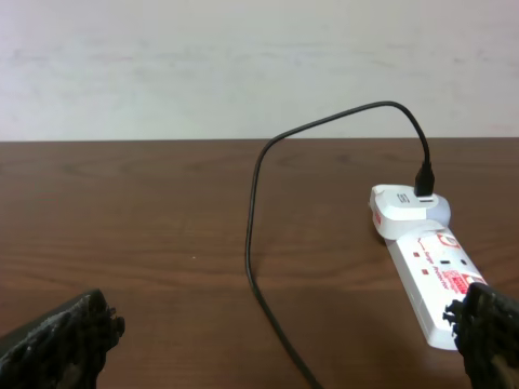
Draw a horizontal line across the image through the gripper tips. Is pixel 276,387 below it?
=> yep
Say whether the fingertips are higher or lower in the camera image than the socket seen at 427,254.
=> lower
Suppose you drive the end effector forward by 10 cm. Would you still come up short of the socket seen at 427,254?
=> yep
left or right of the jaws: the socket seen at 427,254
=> right
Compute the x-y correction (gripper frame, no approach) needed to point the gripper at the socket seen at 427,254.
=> right: 13.4 cm and down: 11.1 cm
